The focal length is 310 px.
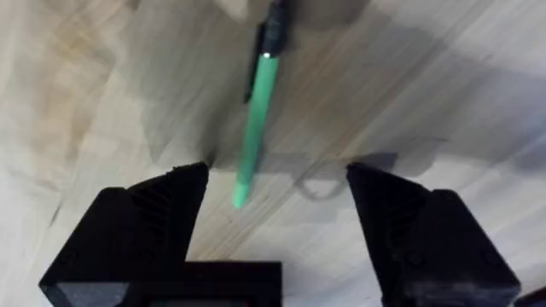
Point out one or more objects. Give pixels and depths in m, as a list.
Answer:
- pen (255, 119): 0.178 m

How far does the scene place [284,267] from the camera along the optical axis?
0.274 metres

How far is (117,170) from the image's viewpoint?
214 millimetres

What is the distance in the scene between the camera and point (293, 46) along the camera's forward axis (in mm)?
159

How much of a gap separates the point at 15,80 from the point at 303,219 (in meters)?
0.201

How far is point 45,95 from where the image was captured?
0.182m

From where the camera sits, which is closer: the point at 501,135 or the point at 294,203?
the point at 501,135

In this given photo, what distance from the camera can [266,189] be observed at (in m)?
0.219

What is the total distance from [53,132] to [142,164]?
56mm

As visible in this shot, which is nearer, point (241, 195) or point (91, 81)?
point (91, 81)

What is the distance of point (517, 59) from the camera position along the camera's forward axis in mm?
158

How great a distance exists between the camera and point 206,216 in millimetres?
238

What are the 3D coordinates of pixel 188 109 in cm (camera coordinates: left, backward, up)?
(5.1, -18.3, 2.3)

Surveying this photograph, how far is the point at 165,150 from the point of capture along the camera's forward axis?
20.2cm

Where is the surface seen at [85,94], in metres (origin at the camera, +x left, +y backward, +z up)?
(0.110, -0.180, 0.032)

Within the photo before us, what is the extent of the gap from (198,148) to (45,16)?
0.103m

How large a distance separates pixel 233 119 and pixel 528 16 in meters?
0.155

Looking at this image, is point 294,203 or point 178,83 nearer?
point 178,83
